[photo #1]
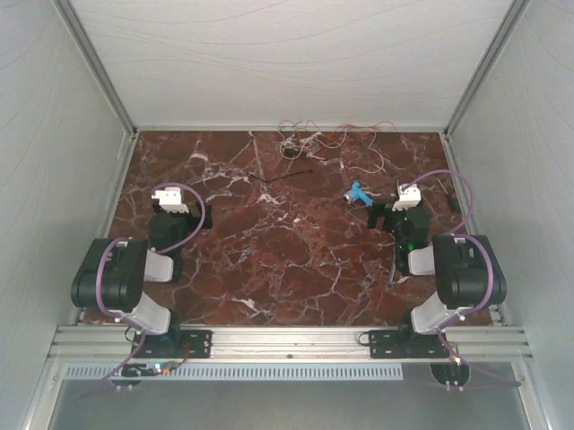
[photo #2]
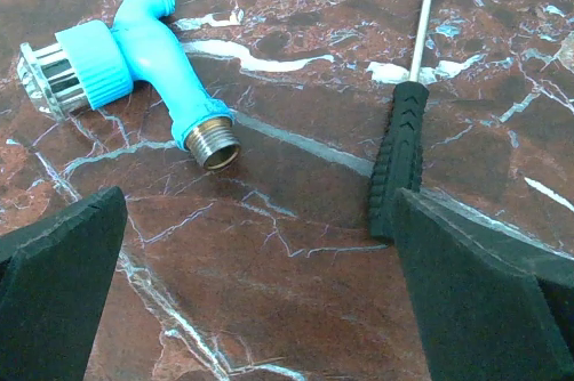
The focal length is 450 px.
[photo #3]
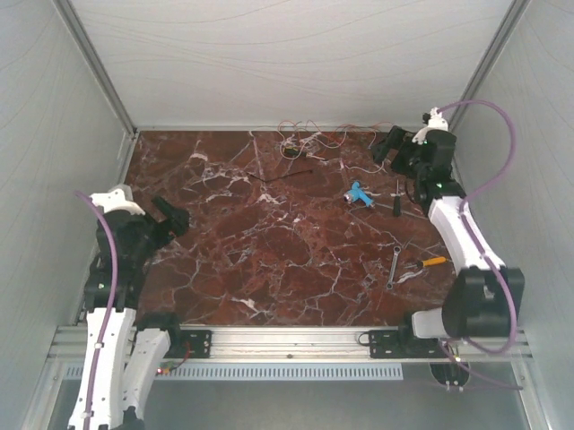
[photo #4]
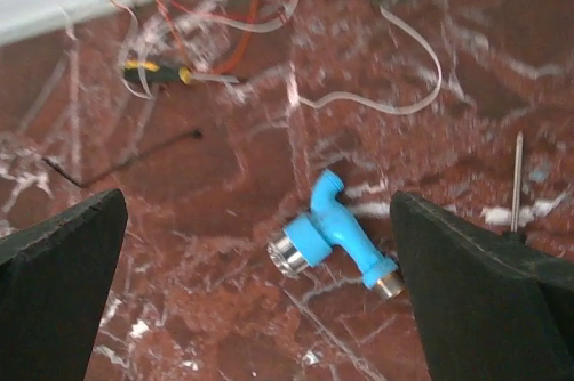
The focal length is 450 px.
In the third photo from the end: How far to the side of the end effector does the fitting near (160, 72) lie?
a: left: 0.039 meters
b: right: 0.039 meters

a

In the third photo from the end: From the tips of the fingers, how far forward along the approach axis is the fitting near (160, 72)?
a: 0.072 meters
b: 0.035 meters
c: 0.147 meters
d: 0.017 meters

a

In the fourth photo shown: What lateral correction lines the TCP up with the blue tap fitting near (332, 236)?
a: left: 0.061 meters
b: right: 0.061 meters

b

